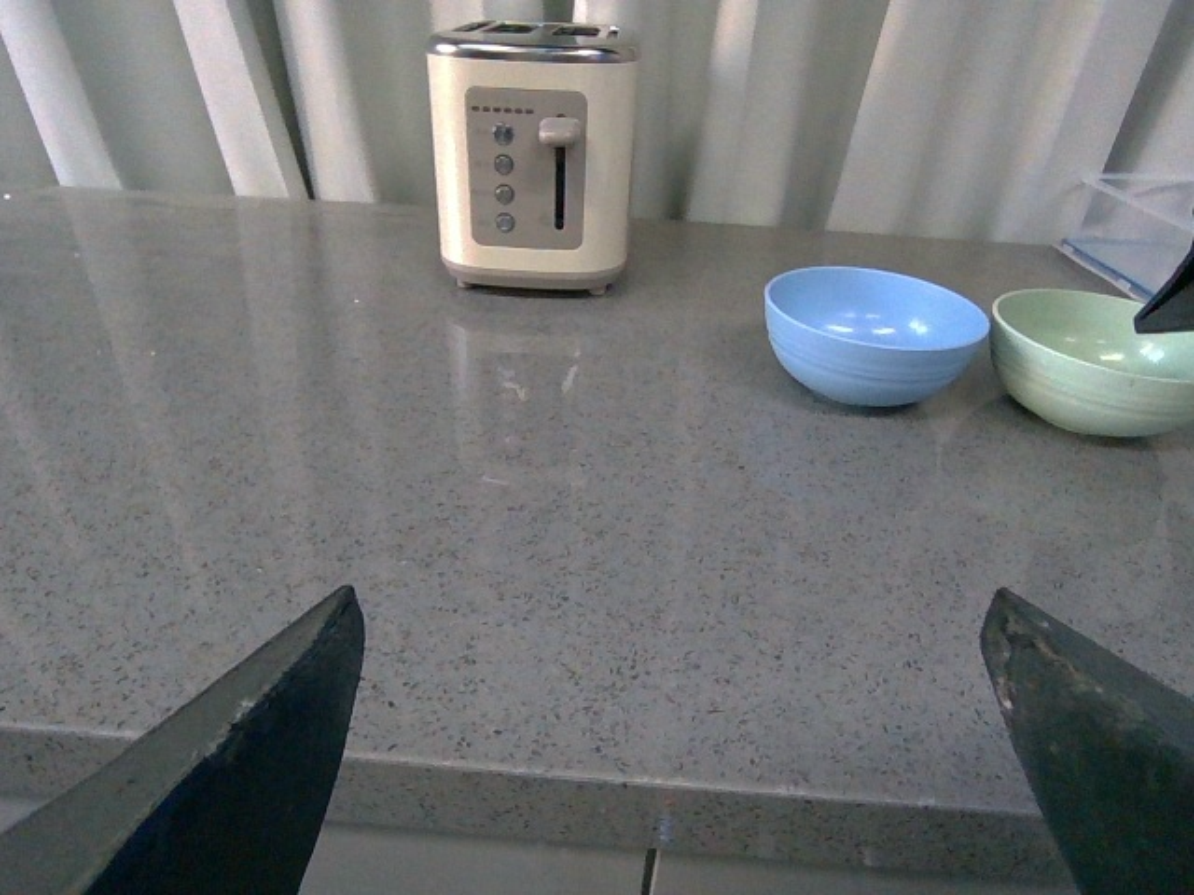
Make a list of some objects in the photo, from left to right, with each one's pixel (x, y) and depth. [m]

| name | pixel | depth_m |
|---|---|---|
| cream toaster | [532, 122] | 0.505 |
| blue bowl | [849, 334] | 0.505 |
| white curtain | [931, 118] | 0.740 |
| light green bowl | [1077, 360] | 0.393 |
| clear plastic container | [1135, 232] | 0.687 |

